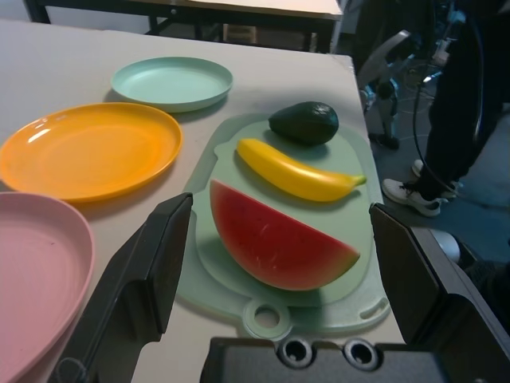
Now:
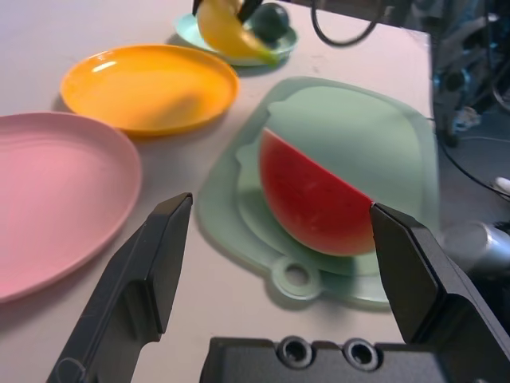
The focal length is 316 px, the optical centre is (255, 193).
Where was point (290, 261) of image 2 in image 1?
[258, 303]
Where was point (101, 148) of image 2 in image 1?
[48, 223]
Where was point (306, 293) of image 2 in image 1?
[278, 333]
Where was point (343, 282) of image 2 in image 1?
[312, 314]
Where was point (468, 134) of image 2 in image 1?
[405, 135]
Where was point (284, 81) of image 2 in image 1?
[226, 121]
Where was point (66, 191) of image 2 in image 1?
[13, 277]
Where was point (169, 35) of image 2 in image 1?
[105, 92]
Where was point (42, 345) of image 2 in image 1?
out of view
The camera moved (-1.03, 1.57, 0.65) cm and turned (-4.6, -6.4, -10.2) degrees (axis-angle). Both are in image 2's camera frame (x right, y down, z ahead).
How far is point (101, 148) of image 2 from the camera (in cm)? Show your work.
Match in image 1: (48, 223)
Lens distortion: small
Without the rotation = (48, 223) rotated by (4.6, 6.4, 10.2) degrees = (95, 165)
Parallax in y = 165 - 148 = 17 px
Pixels from centre = 165 - 193 = -28 px
Depth = (focal length * move down - pixels from centre * move ahead) / parallax = (316 * 1.57 - (-28) * 0.65) / 17 = (496.12 - (-18.2)) / 17 = 514.32 / 17 = 30.3 cm
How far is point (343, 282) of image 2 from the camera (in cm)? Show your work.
Match in image 1: (312, 314)
Lens distortion: small
Without the rotation = (312, 314) rotated by (4.6, 6.4, 10.2) degrees = (327, 299)
Parallax in y = 299 - 282 = 17 px
Pixels from centre = 299 - 193 = 106 px
Depth = (focal length * move down - pixels from centre * move ahead) / parallax = (316 * 1.57 - 106 * 0.65) / 17 = (496.12 - 68.9) / 17 = 427.22 / 17 = 25.1 cm
